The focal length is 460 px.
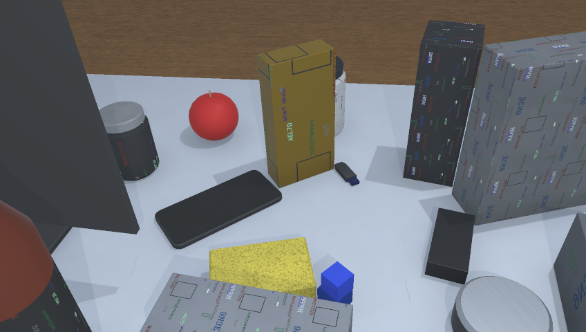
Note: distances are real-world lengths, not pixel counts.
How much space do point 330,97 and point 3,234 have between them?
39.8 cm

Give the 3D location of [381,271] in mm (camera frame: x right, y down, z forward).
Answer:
(98, 118, 517)

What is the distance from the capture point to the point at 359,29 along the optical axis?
2.689 m

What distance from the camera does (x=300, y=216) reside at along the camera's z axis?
1.942 feet

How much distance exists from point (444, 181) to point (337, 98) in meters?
0.195

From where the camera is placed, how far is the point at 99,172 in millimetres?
424

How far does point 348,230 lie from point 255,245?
0.410 feet

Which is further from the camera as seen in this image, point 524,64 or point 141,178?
point 141,178

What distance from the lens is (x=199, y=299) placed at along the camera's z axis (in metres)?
0.375

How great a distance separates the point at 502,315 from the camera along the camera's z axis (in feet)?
1.403

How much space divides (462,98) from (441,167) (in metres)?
0.104

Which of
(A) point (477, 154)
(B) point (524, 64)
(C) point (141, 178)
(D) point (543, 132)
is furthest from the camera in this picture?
(C) point (141, 178)

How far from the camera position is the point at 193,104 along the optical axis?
0.705 m

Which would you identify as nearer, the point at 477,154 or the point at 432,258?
the point at 432,258

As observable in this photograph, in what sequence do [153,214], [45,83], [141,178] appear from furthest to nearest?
[141,178]
[153,214]
[45,83]

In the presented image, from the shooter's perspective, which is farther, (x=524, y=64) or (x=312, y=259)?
(x=312, y=259)

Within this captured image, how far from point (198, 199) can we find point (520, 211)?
0.407 m

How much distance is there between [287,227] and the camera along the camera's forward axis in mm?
578

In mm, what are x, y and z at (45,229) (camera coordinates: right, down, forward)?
(-309, 80, 579)

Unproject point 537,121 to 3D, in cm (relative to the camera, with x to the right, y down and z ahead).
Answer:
(25.5, -4.7, 48.3)

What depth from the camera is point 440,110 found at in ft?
1.850

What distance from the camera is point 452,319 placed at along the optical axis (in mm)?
451

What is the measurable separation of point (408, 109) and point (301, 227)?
329mm
